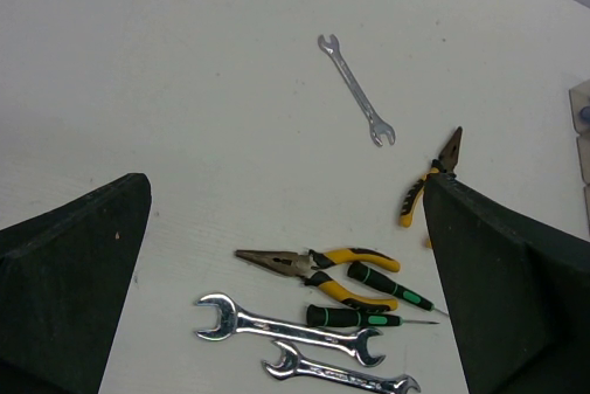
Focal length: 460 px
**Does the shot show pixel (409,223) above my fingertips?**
no

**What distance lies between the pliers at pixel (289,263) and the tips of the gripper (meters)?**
about 0.28 meters

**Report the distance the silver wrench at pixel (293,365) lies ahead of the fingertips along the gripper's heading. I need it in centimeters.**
about 1 centimeter

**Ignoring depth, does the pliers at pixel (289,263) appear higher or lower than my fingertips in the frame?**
lower

